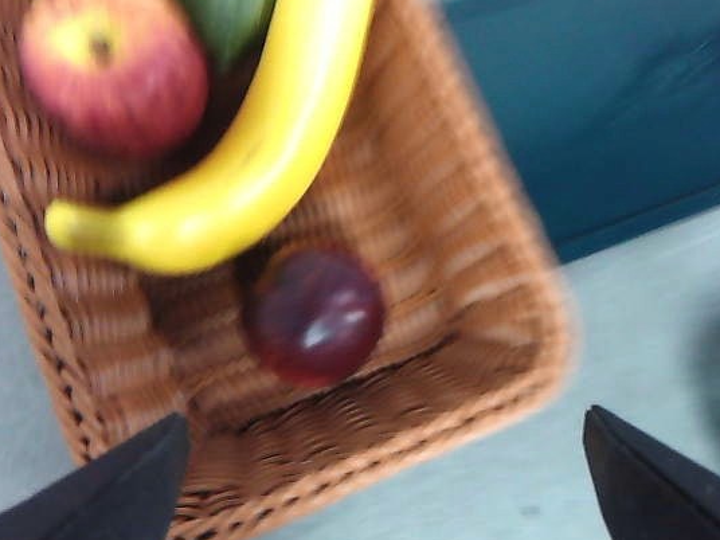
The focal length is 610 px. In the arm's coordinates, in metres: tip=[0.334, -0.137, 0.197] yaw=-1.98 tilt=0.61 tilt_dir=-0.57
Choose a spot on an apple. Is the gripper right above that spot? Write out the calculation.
Apple: pixel (112, 58)
Going straight down, the gripper lands at: (360, 429)
Gap right in the image: about -0.096 m
Gap up in the image: about 0.138 m
Image right, in the arm's axes = (cos(yaw), sin(yaw)) = (cos(-1.98), sin(-1.98)) = (-0.398, -0.917)
Image up, in the arm's axes = (-sin(yaw), cos(yaw)) = (0.917, -0.398)
Move = gap right * image right + gap up * image up = -0.096 * (-0.398, -0.917) + 0.138 * (0.917, -0.398) = (0.165, 0.033) m
Target = tip + move = (0.334, -0.137) + (0.165, 0.033) = (0.499, -0.104) m
Length of the move = sqrt(0.165^2 + 0.033^2) = 0.168 m
Lined up (within 0.02 m)? 0.168 >= 0.02, so no
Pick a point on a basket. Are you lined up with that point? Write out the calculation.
Basket: pixel (486, 265)
Going straight down, the gripper lands at: (360, 429)
Gap right in the image: about 0.057 m
Gap up in the image: about 0.070 m
Image right, in the arm's axes = (cos(yaw), sin(yaw)) = (cos(-1.98), sin(-1.98)) = (-0.398, -0.917)
Image up, in the arm's axes = (-sin(yaw), cos(yaw)) = (0.917, -0.398)
Move = gap right * image right + gap up * image up = 0.057 * (-0.398, -0.917) + 0.070 * (0.917, -0.398) = (0.042, -0.080) m
Target = tip + move = (0.334, -0.137) + (0.042, -0.080) = (0.376, -0.217) m
Length of the move = sqrt(0.042^2 + (-0.080)^2) = 0.090 m
Lined up (within 0.02 m)? 0.090 >= 0.02, so no
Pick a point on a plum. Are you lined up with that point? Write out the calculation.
Plum: pixel (313, 317)
Going straight down, the gripper lands at: (360, 429)
Gap right in the image: about -0.018 m
Gap up in the image: about 0.040 m
Image right, in the arm's axes = (cos(yaw), sin(yaw)) = (cos(-1.98), sin(-1.98)) = (-0.398, -0.917)
Image up, in the arm's axes = (-sin(yaw), cos(yaw)) = (0.917, -0.398)
Move = gap right * image right + gap up * image up = -0.018 * (-0.398, -0.917) + 0.040 * (0.917, -0.398) = (0.044, 0.001) m
Target = tip + move = (0.334, -0.137) + (0.044, 0.001) = (0.378, -0.136) m
Length of the move = sqrt(0.044^2 + 0.001^2) = 0.044 m
Lined up (within 0.02 m)? 0.044 >= 0.02, so no
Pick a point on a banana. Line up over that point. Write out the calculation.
Banana: pixel (251, 144)
Going straight down, the gripper lands at: (360, 429)
Gap right in the image: about -0.046 m
Gap up in the image: about 0.118 m
Image right, in the arm's axes = (cos(yaw), sin(yaw)) = (cos(-1.98), sin(-1.98)) = (-0.398, -0.917)
Image up, in the arm's axes = (-sin(yaw), cos(yaw)) = (0.917, -0.398)
Move = gap right * image right + gap up * image up = -0.046 * (-0.398, -0.917) + 0.118 * (0.917, -0.398) = (0.127, -0.005) m
Target = tip + move = (0.334, -0.137) + (0.127, -0.005) = (0.461, -0.142) m
Length of the move = sqrt(0.127^2 + (-0.005)^2) = 0.127 m
Lined up before the move (within 0.02 m)? 0.127 >= 0.02, so no
